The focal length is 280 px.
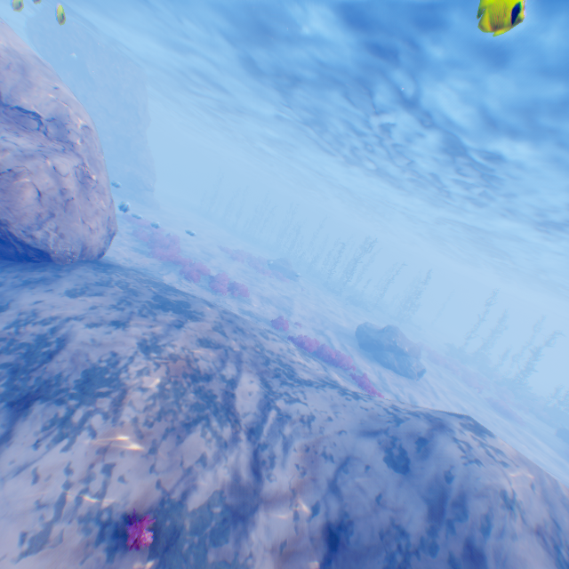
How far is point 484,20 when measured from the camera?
9.34 ft

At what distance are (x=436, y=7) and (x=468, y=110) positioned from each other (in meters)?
4.94

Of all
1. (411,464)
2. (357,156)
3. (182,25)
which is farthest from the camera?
(357,156)

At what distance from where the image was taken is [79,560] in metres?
3.18

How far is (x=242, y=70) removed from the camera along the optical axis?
61.2 feet

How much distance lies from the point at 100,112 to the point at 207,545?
3681 centimetres

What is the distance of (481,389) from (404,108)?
2278 cm

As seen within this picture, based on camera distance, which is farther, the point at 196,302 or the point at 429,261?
the point at 429,261

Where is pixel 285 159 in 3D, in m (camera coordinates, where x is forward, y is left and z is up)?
(39.00, -0.18, 17.12)

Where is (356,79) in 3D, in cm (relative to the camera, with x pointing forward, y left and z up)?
(1359, -346, 979)

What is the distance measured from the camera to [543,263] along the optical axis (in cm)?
2811

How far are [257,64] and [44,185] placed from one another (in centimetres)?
1489

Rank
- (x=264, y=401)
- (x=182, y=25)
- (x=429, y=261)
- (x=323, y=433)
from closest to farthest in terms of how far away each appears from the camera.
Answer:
(x=323, y=433) < (x=264, y=401) < (x=182, y=25) < (x=429, y=261)

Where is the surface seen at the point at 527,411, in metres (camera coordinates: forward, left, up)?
(24.45, -20.90, -10.89)

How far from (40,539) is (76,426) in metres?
1.25

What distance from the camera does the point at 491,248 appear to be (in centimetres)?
3222

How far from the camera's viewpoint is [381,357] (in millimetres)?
17891

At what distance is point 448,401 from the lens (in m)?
17.2

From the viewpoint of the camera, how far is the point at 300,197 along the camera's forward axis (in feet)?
259

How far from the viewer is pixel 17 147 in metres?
7.03

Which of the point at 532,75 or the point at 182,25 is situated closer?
the point at 532,75

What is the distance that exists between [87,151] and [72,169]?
151cm

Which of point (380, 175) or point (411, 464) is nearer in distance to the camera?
point (411, 464)
